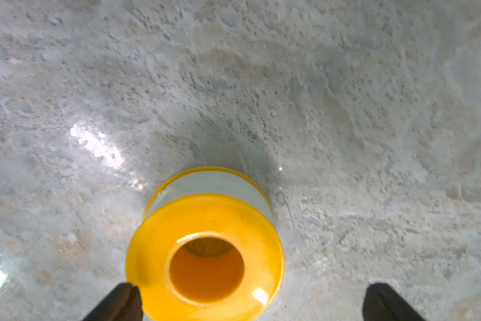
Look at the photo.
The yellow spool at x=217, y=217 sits 26mm from the gripper's fingertips.
